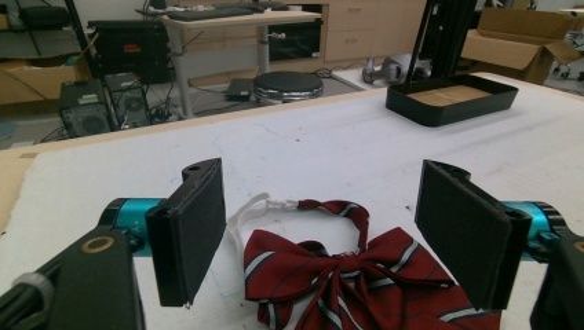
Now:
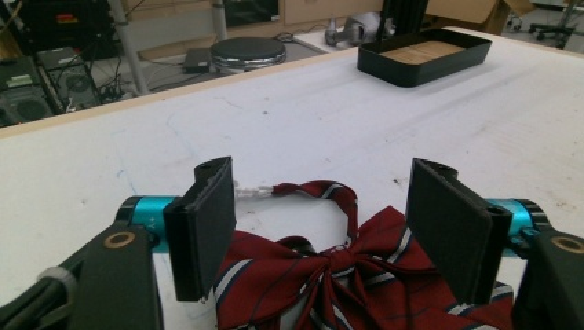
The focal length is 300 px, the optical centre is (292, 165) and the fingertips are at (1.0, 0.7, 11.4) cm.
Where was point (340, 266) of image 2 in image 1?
[348, 268]
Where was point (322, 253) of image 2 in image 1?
[334, 256]
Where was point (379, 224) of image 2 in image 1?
[387, 241]
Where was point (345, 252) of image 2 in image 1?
[353, 257]
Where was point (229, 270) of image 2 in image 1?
[256, 257]
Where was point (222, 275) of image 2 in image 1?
[250, 261]
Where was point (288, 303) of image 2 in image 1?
[301, 290]
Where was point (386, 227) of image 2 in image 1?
[392, 243]
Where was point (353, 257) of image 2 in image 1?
[359, 262]
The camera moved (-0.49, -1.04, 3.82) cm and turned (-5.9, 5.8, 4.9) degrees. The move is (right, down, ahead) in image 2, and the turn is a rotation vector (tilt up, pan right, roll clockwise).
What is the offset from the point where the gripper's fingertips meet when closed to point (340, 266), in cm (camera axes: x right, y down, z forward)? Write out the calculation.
In image 1: (348, 268)
Lens distortion: small
Corrected for the turn = (348, 268) rotated by (5.9, -5.8, -4.9) degrees = (323, 230)
Shift in y = 230 - 266 = -36 px
Pixels from centre = 230 - 165 = 65 px
Depth = (focal length × move down - pixels from centre × move ahead) / shift = (300 × (-1.04) - 65 × 3.82) / (-36) = (-312 - 248.3) / (-36) = -560.3 / (-36) = 15.6 cm
Right of the camera = (x - centre x) × depth / focal length = (340 - 292) × 15.6 / 300 = 2.5 cm
Down from the camera = (y - centre y) × depth / focal length = (266 - 165) × 15.6 / 300 = 5.3 cm
Offset = (right, down, depth) - fingertips = (2.5, 5.3, 15.6) - (1.0, 0.7, 11.4) = (1.5, 4.6, 4.2) cm
Would the fingertips close on that exact spot? no
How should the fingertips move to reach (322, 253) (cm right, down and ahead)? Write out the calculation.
In image 1: (334, 256)
Lens distortion: small
Corrected for the turn = (334, 256) rotated by (5.9, -5.8, -4.9) degrees = (309, 220)
Shift in y = 220 - 253 = -33 px
Pixels from centre = 220 - 165 = 55 px
Depth = (focal length × move down - pixels from centre × move ahead) / shift = (300 × (-1.04) - 55 × 3.82) / (-33) = (-312 - 210.1) / (-33) = -522.1 / (-33) = 15.8 cm
Right of the camera = (x - centre x) × depth / focal length = (322 - 292) × 15.8 / 300 = 1.6 cm
Down from the camera = (y - centre y) × depth / focal length = (253 - 165) × 15.8 / 300 = 4.6 cm
Offset = (right, down, depth) - fingertips = (1.6, 4.6, 15.8) - (1.0, 0.7, 11.4) = (0.6, 3.9, 4.4) cm
Would the fingertips close on that exact spot? no
